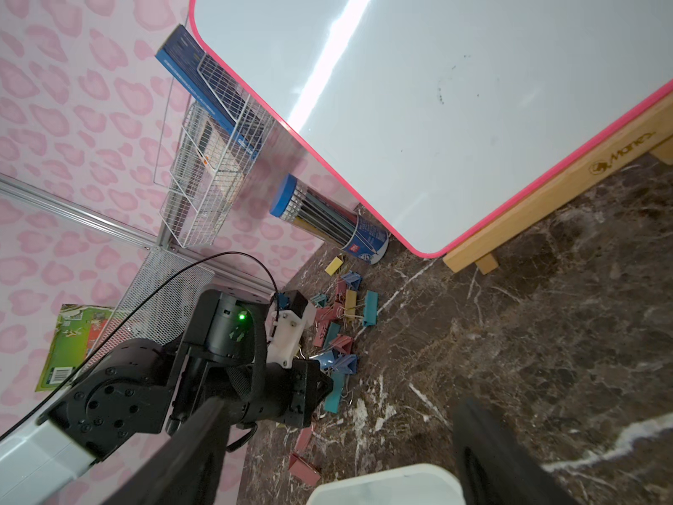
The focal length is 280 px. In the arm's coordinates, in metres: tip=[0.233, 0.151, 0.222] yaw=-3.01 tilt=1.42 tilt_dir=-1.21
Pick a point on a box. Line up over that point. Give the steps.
Box: pixel (384, 485)
Where the gripper would land: (631, 494)
Error right in the picture: about -0.165 m
Error up in the picture: about 0.024 m
Picture right, in the arm's axes = (cos(yaw), sin(yaw)) = (cos(-3.01), sin(-3.01)) = (-0.991, -0.131)
Picture up, in the arm's axes = (-sin(yaw), cos(yaw)) = (0.131, -0.991)
Move = error right * picture right + error up * picture up = -0.165 * (-0.991, -0.131) + 0.024 * (0.131, -0.991) = (0.167, -0.002) m
Goal = tip + move = (0.233, 0.151) + (0.167, -0.002) = (0.400, 0.149) m
Distance to move = sqrt(0.167^2 + (-0.002)^2) = 0.167 m
Lined up already (within 0.02 m)? 0.167 >= 0.02, so no
